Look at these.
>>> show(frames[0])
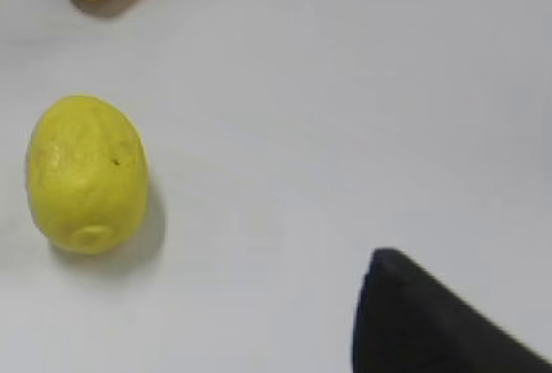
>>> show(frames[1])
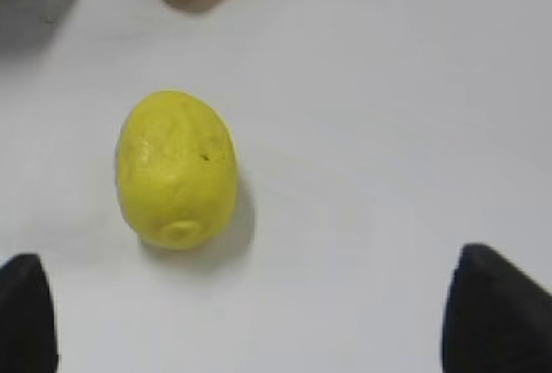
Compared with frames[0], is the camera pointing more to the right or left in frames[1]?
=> left
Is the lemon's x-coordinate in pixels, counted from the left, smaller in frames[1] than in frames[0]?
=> no
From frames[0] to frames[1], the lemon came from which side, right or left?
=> left
